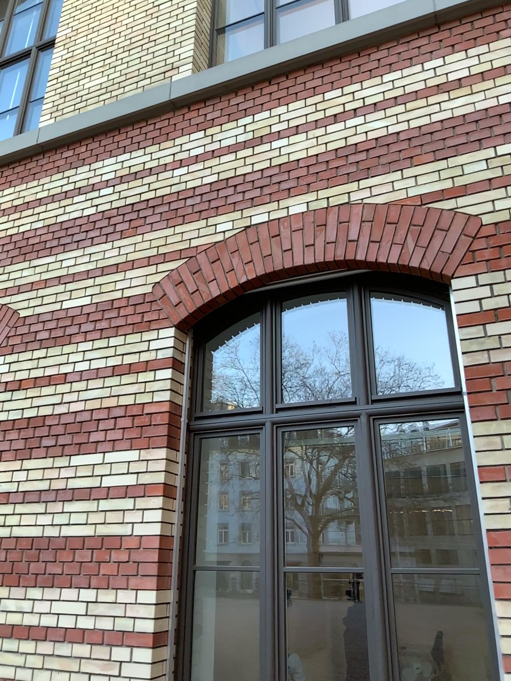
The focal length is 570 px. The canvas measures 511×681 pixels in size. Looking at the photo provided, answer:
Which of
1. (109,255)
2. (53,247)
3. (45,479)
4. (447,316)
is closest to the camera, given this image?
(447,316)

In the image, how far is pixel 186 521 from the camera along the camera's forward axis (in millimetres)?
3377

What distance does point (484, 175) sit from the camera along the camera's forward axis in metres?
3.14

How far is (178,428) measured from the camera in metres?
3.48

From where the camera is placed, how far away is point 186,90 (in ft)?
14.2

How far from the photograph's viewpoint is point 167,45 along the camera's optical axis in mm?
4660

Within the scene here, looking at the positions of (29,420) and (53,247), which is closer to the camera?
(29,420)

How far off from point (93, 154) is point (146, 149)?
524mm

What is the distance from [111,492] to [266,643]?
1214mm

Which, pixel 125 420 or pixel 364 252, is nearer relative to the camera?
pixel 364 252

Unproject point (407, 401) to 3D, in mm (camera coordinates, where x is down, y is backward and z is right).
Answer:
(377, -3117, 843)

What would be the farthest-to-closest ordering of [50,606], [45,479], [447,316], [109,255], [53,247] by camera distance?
[53,247]
[109,255]
[45,479]
[50,606]
[447,316]

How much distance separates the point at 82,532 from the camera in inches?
133

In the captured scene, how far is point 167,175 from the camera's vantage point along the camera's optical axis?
4188mm

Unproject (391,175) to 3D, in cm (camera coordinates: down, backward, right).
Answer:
(-95, -339, 82)

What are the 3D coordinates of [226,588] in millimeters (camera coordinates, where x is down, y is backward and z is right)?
(2019, -4477, -223)

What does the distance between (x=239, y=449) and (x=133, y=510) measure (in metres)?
1.55

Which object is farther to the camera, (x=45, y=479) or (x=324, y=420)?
(x=45, y=479)

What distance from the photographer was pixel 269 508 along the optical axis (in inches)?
126

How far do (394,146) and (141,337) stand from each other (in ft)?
6.58

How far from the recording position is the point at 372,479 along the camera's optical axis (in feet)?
10.1

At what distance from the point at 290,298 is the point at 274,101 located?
1.45 m

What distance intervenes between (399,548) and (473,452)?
624 millimetres
